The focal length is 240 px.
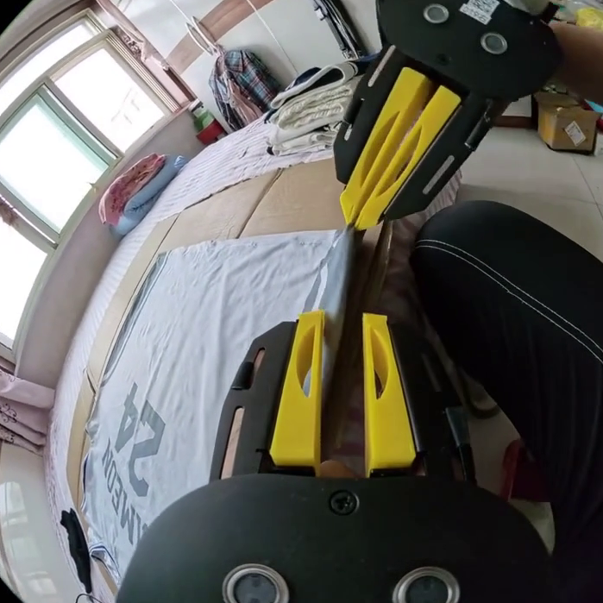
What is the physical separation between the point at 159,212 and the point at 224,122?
5.491 ft

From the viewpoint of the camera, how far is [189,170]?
1.666 metres

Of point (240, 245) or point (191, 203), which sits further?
point (191, 203)

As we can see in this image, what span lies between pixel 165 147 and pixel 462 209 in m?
3.299

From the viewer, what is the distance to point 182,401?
375mm

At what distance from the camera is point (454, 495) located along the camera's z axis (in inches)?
1.52

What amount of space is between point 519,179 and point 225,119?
264.0cm

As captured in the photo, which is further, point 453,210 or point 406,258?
point 406,258

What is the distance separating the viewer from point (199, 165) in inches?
59.78

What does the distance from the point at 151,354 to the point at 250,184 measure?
522 mm

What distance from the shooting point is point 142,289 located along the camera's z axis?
30.53 inches

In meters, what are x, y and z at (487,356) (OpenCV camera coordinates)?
(0.240, 0.070, 0.249)

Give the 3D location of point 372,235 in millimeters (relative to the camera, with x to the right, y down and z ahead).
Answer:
(94, -90, 314)

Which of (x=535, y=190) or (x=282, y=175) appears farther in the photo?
(x=535, y=190)

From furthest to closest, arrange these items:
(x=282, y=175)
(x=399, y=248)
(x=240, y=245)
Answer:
(x=282, y=175)
(x=240, y=245)
(x=399, y=248)

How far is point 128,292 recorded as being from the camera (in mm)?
894

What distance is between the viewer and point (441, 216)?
290mm

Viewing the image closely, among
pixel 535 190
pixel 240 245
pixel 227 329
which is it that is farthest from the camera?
pixel 535 190

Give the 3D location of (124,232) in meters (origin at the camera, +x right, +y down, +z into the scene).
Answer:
(-1.636, -0.639, 1.879)

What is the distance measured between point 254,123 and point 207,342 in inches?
60.01

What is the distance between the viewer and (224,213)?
648mm

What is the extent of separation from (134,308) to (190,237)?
1.074 feet

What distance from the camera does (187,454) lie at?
31.7 cm
